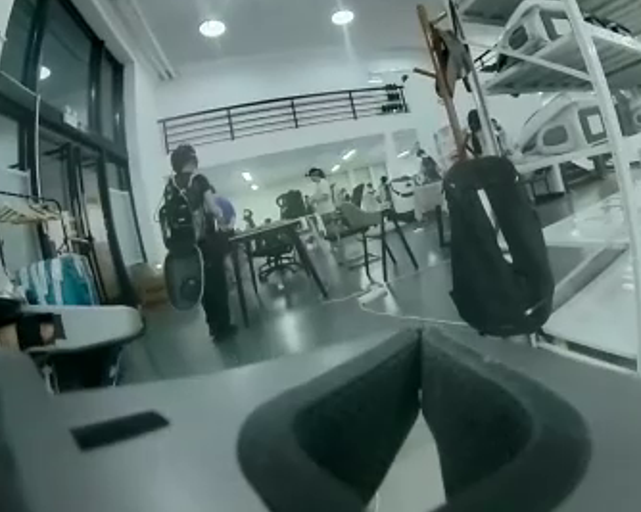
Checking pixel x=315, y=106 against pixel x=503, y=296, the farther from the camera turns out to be pixel x=315, y=106.
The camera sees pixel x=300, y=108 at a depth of 6.0 meters.
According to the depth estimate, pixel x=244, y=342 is 2.4 meters from the camera.
